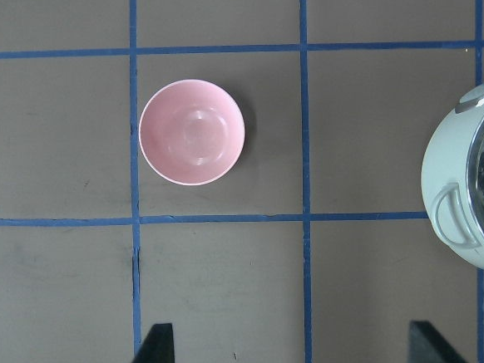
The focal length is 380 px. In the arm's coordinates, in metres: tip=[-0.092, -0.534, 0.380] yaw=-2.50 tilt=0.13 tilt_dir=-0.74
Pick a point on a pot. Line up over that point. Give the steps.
Pot: at (471, 175)
Going straight down, the gripper lands at: (274, 239)
Offset right in the image ~ 0.204 m
Offset up in the image ~ 0.080 m
Image right, in the arm's axes = (cos(yaw), sin(yaw)) = (cos(-2.50), sin(-2.50)) = (-0.801, -0.598)
Image up, in the arm's axes = (-sin(yaw), cos(yaw)) = (0.598, -0.801)
Move = offset right * image right + offset up * image up = 0.204 * (-0.801, -0.598) + 0.080 * (0.598, -0.801) = (-0.116, -0.186) m
New position = tip + move = (-0.092, -0.534) + (-0.116, -0.186) = (-0.208, -0.720) m
Length of the move = sqrt((-0.116)**2 + (-0.186)**2) = 0.219 m
Lined up already (within 0.02 m)? 0.219 >= 0.02, so no
